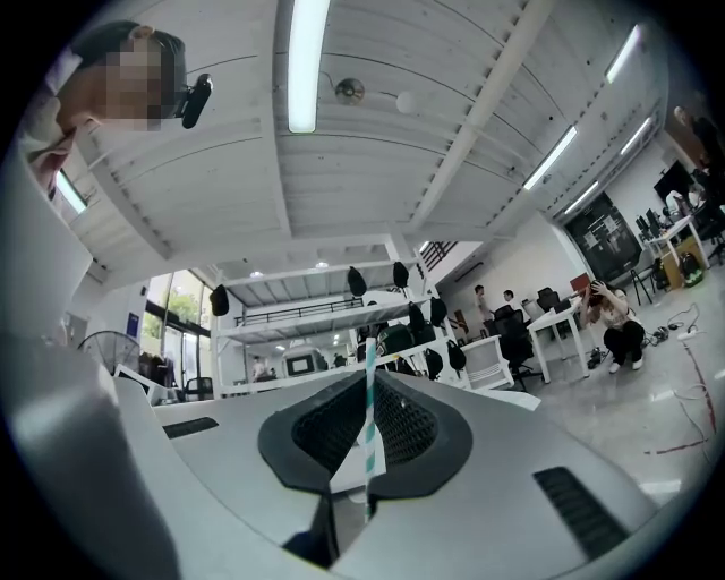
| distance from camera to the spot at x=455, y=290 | 5.57 m |
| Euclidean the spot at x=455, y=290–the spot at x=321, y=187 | 5.37 m |
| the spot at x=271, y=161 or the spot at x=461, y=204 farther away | the spot at x=461, y=204 |
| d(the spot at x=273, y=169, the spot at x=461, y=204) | 2.85 m |
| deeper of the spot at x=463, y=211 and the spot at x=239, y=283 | the spot at x=463, y=211 |
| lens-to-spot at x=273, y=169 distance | 1.24 m |
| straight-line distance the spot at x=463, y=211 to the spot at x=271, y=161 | 3.07 m |
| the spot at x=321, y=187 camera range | 1.80 m |
